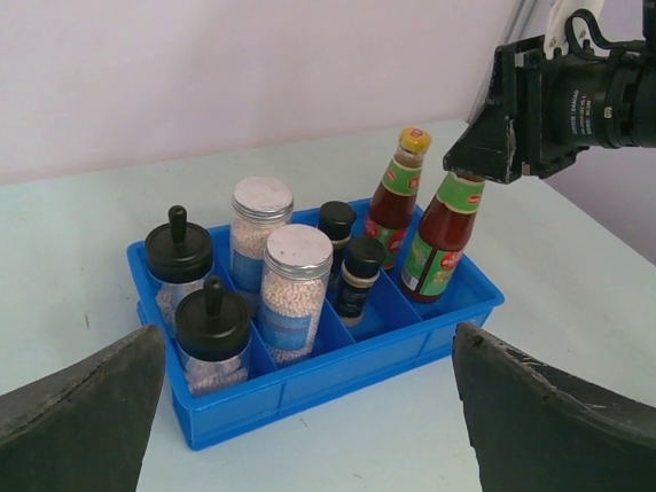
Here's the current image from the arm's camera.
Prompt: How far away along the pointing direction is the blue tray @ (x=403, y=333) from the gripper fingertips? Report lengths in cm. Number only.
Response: 18

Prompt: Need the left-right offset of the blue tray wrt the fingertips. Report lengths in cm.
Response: 9 right

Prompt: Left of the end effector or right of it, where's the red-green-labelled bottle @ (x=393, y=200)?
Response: right

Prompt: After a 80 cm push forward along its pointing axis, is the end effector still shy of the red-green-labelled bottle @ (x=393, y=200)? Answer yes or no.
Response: no

